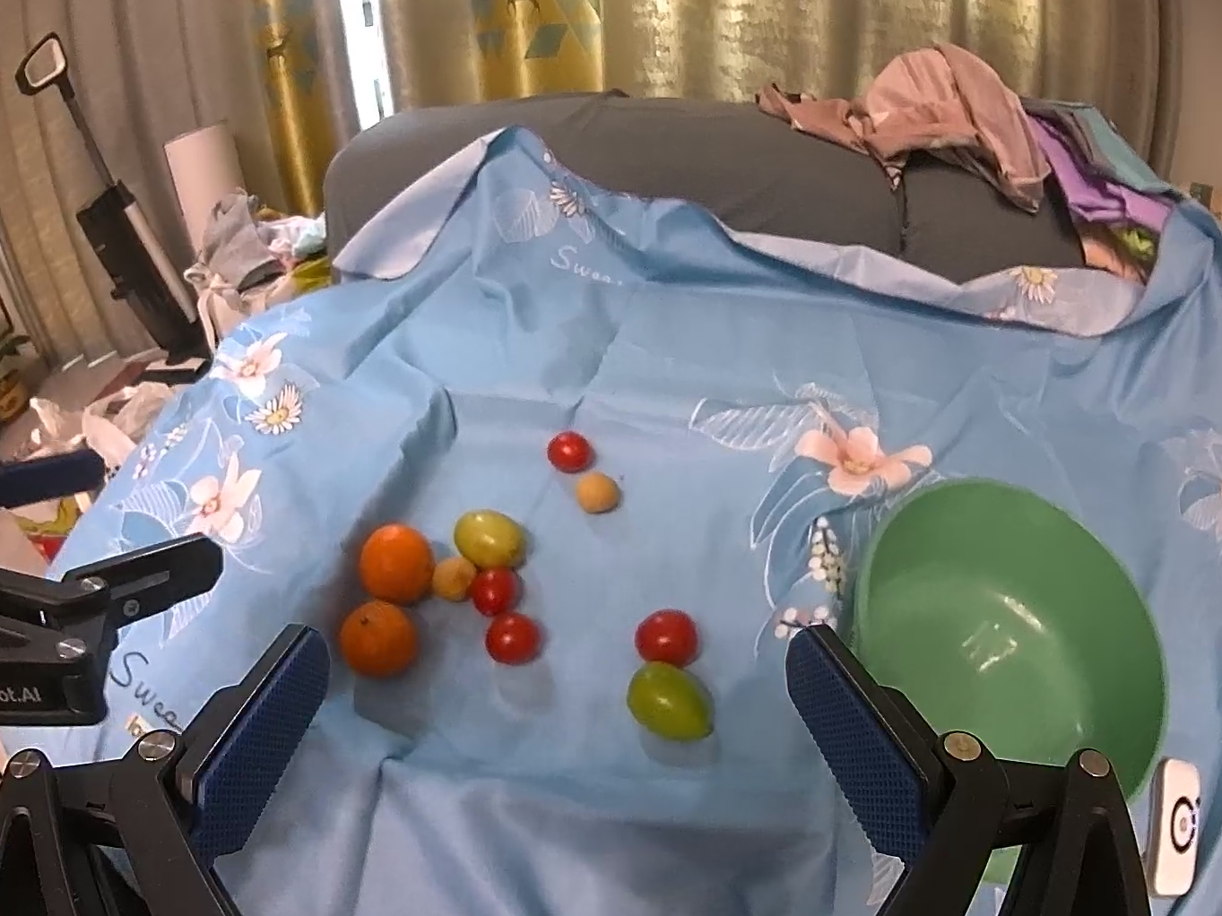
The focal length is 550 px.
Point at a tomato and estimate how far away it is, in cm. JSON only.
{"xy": [665, 634], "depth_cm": 26.3}
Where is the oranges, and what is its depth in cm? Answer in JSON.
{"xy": [395, 562], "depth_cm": 29.6}
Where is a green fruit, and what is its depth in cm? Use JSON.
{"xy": [670, 702], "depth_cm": 23.3}
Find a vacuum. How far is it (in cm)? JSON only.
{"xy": [112, 229], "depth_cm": 89.9}
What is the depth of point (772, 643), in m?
0.261
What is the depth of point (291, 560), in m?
0.336
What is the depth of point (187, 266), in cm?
122.2
